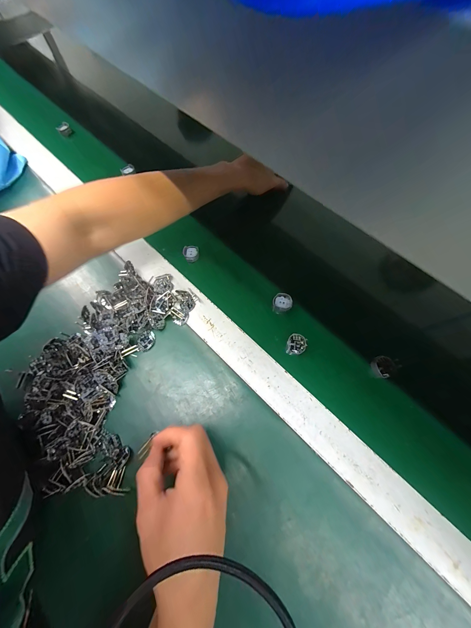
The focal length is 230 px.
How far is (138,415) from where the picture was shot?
297 mm

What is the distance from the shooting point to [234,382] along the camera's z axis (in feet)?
1.019

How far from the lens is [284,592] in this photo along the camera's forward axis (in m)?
0.232

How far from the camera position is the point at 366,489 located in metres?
0.268

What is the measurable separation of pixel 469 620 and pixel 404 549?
0.077m

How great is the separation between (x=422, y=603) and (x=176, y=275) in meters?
0.470

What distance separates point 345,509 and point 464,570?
12.9 cm

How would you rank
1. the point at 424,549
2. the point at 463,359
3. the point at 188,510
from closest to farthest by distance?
the point at 188,510 → the point at 424,549 → the point at 463,359

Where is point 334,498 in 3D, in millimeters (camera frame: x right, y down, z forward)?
(113, 211, 266)

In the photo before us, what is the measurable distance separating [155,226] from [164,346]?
0.173 meters

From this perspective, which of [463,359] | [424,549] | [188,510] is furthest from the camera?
[463,359]

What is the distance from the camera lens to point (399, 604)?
22.9cm

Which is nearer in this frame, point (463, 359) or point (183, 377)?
point (183, 377)

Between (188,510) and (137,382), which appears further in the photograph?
(137,382)

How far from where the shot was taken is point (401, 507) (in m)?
0.263

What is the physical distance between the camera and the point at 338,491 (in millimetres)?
268

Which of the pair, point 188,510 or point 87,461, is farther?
point 87,461

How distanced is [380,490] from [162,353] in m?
0.313

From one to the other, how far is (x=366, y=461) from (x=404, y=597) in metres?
0.115

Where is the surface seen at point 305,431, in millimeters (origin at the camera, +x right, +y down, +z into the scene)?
(88, 147, 290)

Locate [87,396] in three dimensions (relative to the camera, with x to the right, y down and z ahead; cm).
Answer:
(-17.8, 9.9, 27.8)

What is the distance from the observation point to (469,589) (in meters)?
0.238

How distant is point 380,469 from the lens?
27.5 cm
